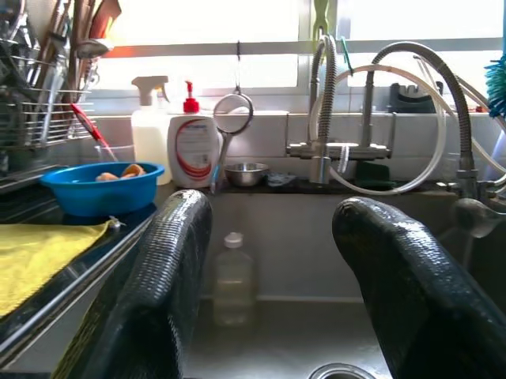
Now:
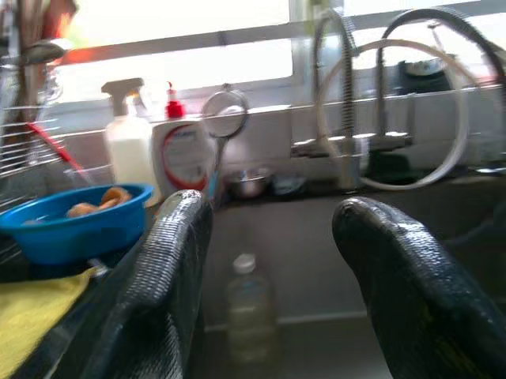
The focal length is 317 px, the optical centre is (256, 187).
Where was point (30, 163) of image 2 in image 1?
[68, 136]
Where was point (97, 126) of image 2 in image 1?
[125, 112]
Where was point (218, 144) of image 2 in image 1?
[224, 138]
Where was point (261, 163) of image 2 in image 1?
[259, 158]
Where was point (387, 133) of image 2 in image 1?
[371, 145]
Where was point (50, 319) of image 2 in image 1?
[78, 249]
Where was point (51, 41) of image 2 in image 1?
[98, 40]
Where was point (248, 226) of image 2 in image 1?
[242, 211]
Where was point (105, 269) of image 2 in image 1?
[120, 223]
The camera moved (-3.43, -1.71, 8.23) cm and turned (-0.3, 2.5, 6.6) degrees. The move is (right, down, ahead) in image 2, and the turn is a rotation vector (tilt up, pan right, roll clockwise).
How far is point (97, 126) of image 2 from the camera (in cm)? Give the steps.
In image 1: (125, 112)
Lens distortion: small
Without the rotation = (125, 112) rotated by (0.3, -2.5, -6.6) degrees = (100, 125)
Shift in x = 100 - 97 = 3 px, too small to triangulate
Estimated depth ≈ 50.6 cm
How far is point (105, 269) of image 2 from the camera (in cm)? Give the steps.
In image 1: (120, 223)
Lens distortion: small
Without the rotation = (120, 223) rotated by (0.3, -2.5, -6.6) degrees = (109, 239)
Shift in y = 239 - 269 = -30 px
Pixels from centre = 239 - 187 = 52 px
Depth = (focal length · move down - pixels from centre · move ahead) / shift = (317 · (-1.71) - 52 · 8.23) / (-30) = (-542.07 - 427.96) / (-30) = -970.03 / (-30) = 32.3 cm
